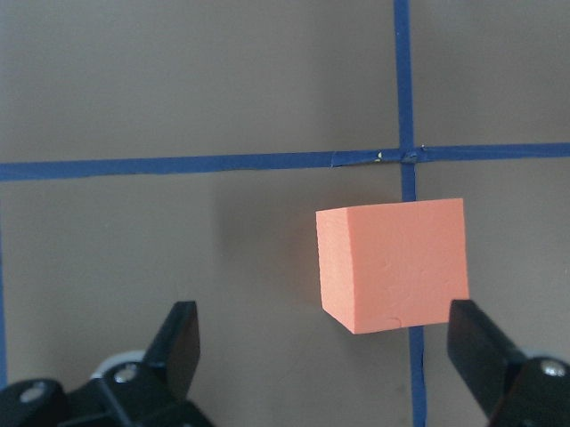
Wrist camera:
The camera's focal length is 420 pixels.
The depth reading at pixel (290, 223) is 254 mm.
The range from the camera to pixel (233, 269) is 248 mm.
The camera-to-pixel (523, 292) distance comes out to 279 mm.
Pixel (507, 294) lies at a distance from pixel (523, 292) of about 12 mm.
